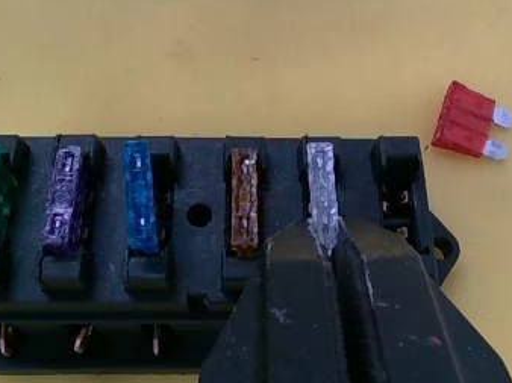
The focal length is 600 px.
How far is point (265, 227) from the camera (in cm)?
11.8
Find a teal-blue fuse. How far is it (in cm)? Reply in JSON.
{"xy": [138, 165], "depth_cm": 11.3}
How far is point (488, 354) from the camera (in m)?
0.066
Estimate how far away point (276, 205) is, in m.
0.121
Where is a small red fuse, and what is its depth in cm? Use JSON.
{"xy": [467, 117], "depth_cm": 15.8}
